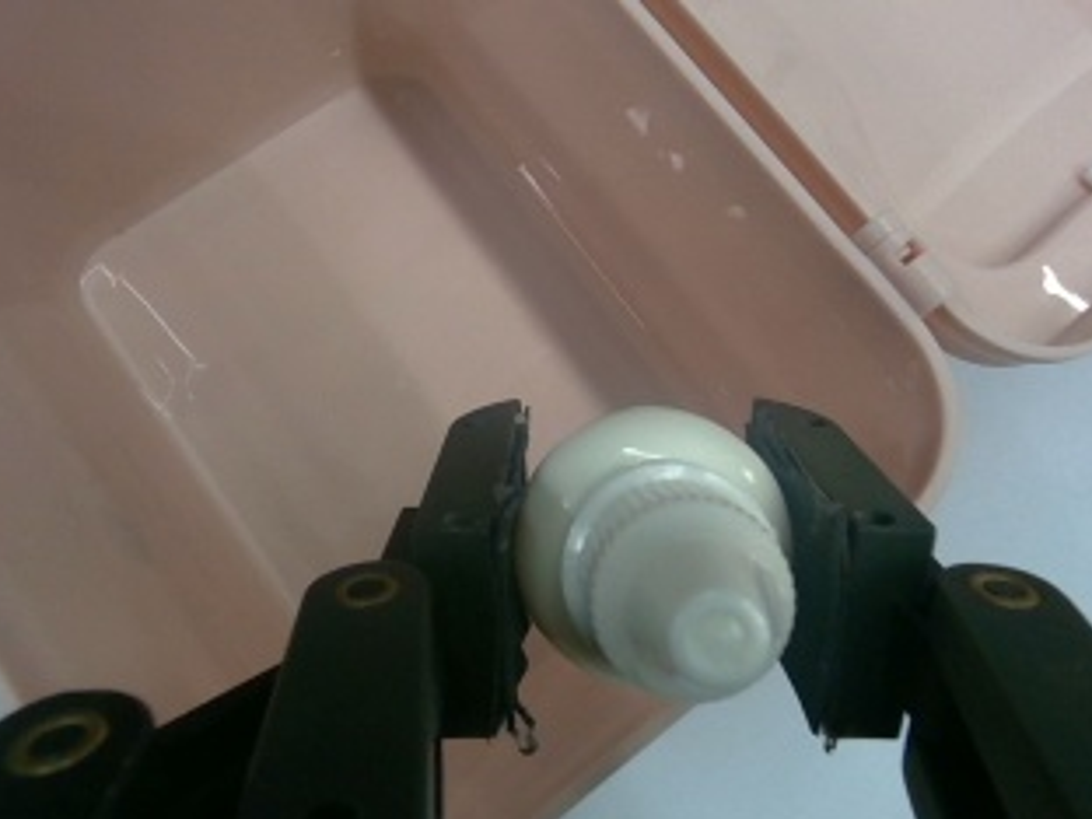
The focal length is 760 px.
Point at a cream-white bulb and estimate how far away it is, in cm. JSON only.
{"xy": [656, 540], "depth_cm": 7.3}
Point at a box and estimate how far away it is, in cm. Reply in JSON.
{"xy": [271, 264], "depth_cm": 26.1}
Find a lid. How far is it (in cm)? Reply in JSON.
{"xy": [1023, 159], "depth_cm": 18.3}
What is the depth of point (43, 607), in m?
0.136
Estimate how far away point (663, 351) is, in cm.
25.7
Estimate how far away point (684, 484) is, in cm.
7.9
